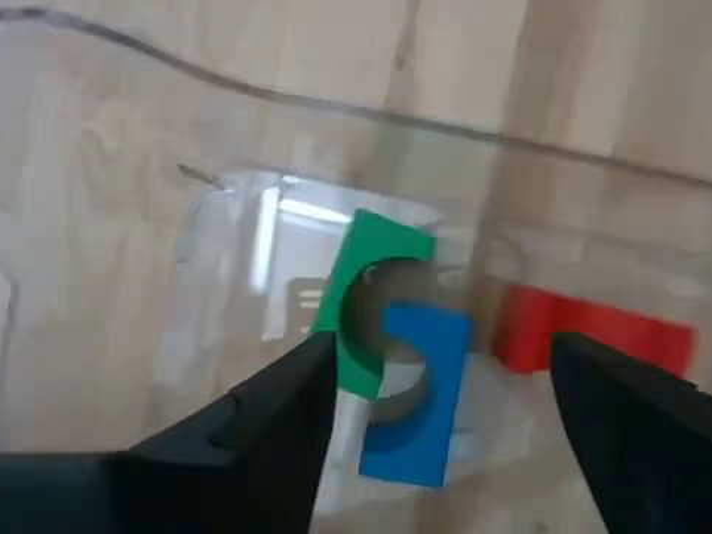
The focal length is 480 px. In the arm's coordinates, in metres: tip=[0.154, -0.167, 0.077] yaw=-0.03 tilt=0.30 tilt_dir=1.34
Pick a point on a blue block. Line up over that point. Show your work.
Blue block: at (405, 453)
Where the gripper would land: (414, 319)
Error right in the picture ≈ -0.003 m
Error up in the picture ≈ -0.049 m
Picture right, in the arm's axes = (cos(yaw), sin(yaw)) = (cos(-0.03), sin(-0.03)) = (1.000, -0.030)
Picture up, in the arm's axes = (-sin(yaw), cos(yaw)) = (0.030, 1.000)
Move = error right * picture right + error up * picture up = -0.003 * (1.000, -0.030) + (-0.049) * (0.030, 1.000) = (-0.004, -0.049) m
New position = tip + move = (0.154, -0.167) + (-0.004, -0.049) = (0.150, -0.216) m
Distance to move = sqrt((-0.004)^2 + (-0.049)^2) = 0.049 m
Lined up to begin with (within 0.02 m)? 0.049 >= 0.02, so no
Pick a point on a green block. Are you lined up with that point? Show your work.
Green block: at (381, 239)
Where the gripper would land: (414, 319)
Error right in the picture ≈ -0.011 m
Error up in the picture ≈ 0.027 m
Picture right, in the arm's axes = (cos(yaw), sin(yaw)) = (cos(-0.03), sin(-0.03)) = (1.000, -0.030)
Picture up, in the arm's axes = (-sin(yaw), cos(yaw)) = (0.030, 1.000)
Move = error right * picture right + error up * picture up = -0.011 * (1.000, -0.030) + 0.027 * (0.030, 1.000) = (-0.010, 0.027) m
New position = tip + move = (0.154, -0.167) + (-0.010, 0.027) = (0.144, -0.140) m
Distance to move = sqrt((-0.010)^2 + 0.027^2) = 0.029 m
Lined up (within 0.02 m)? 0.029 >= 0.02, so no
